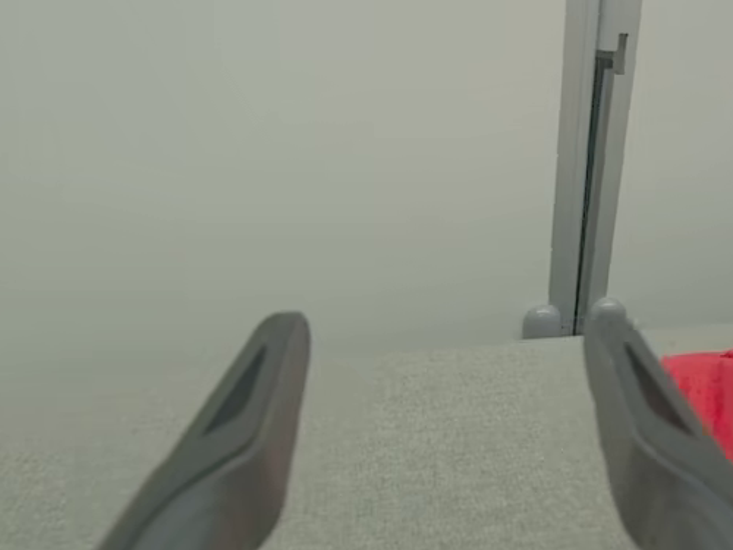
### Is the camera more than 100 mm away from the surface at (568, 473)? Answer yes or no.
yes

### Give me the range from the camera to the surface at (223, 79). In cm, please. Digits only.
61.0

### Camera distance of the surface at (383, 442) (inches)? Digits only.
13.0

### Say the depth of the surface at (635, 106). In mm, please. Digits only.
629

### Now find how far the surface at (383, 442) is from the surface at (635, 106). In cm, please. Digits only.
44.6

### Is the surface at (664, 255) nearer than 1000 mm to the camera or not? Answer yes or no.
yes

